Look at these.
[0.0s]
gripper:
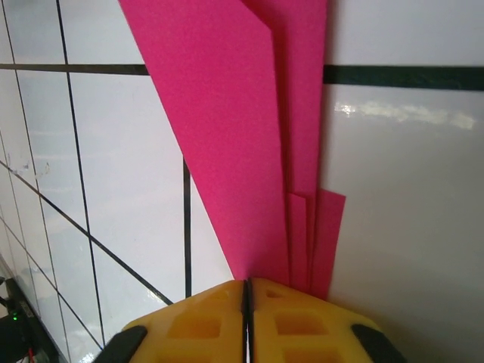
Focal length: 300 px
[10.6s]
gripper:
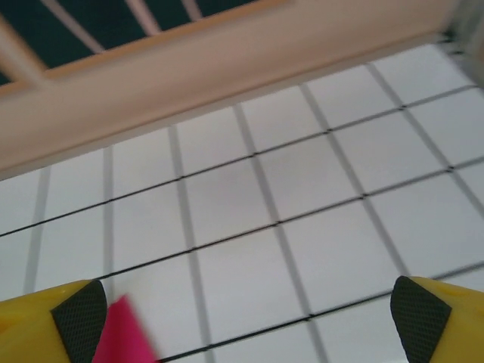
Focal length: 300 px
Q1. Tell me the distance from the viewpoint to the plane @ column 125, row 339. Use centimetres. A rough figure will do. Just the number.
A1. 30

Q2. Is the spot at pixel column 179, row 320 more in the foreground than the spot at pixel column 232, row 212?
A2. yes

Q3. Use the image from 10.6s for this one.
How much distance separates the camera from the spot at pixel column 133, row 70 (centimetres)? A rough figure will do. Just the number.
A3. 39

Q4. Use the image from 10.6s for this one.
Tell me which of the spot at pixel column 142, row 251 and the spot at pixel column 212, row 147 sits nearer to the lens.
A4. spot at pixel column 142, row 251

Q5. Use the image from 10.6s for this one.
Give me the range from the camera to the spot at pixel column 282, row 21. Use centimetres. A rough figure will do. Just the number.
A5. 39

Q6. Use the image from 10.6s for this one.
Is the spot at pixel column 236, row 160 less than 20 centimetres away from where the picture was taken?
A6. no

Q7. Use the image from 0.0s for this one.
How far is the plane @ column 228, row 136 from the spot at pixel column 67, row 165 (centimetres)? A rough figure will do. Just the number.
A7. 15

